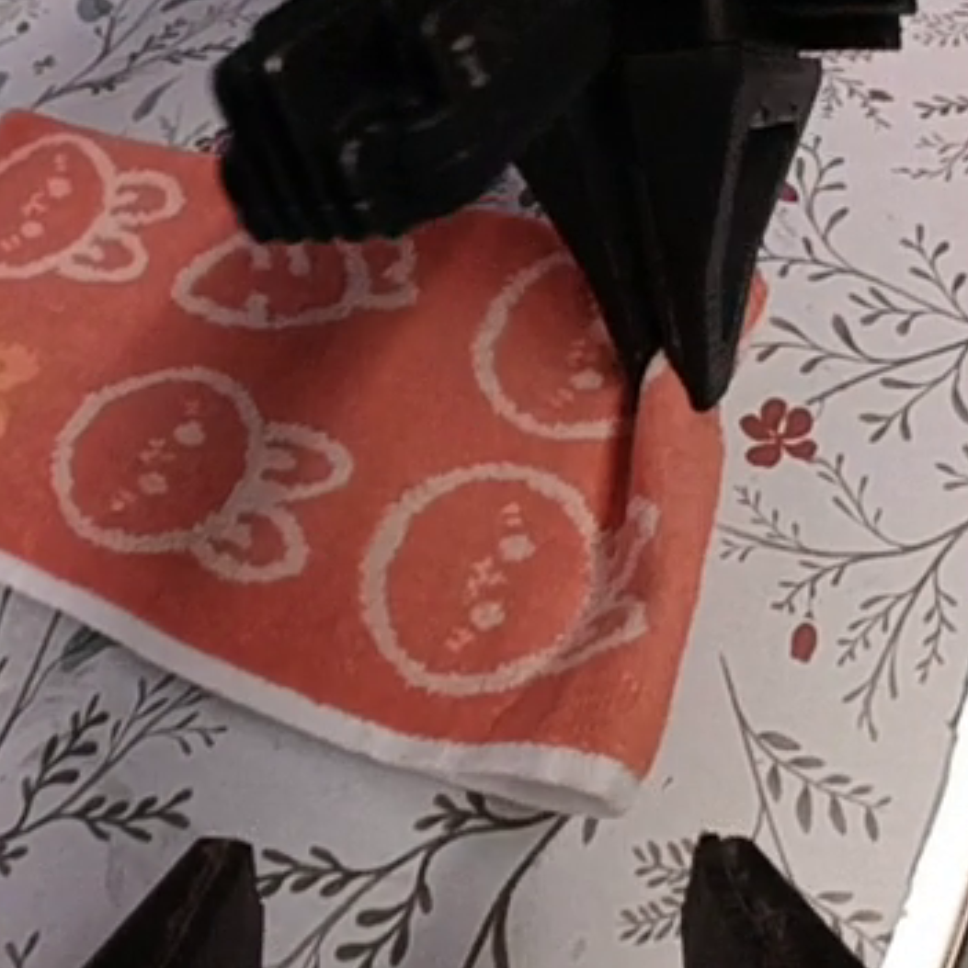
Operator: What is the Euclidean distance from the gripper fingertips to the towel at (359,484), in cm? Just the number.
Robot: 11
